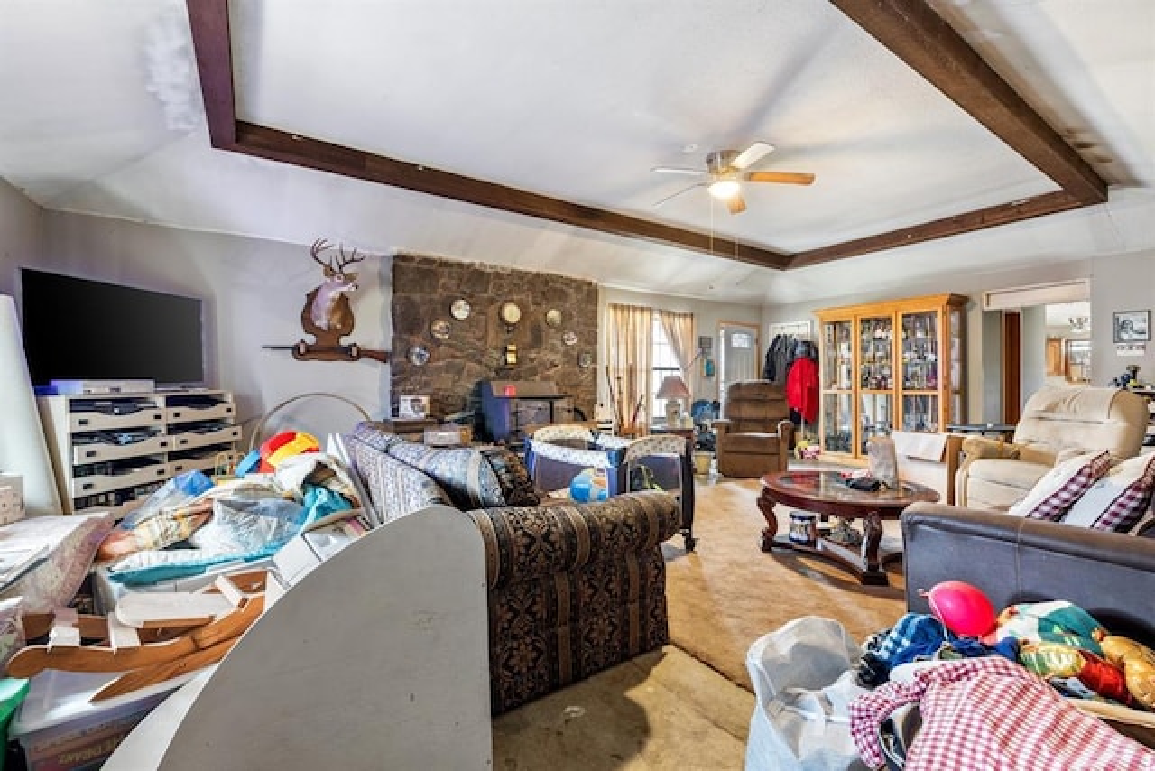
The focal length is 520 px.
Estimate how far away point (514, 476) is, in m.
1.899
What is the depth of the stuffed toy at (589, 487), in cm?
315.6
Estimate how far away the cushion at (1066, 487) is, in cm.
171.0
